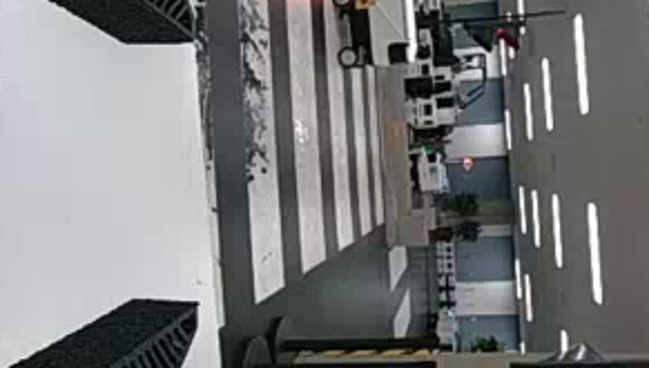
Question: Which of these is closer to the viewer: point 248,21 or point 335,288?
Answer: point 248,21

Question: Need depth of point 424,201 from the camera. (Unit: m)
Answer: 9.97

Question: Let me know the depth of point 230,105. (Unit: m)
Answer: 2.35

Question: What depth does the camera see point 378,184 at (m)?
Answer: 6.13

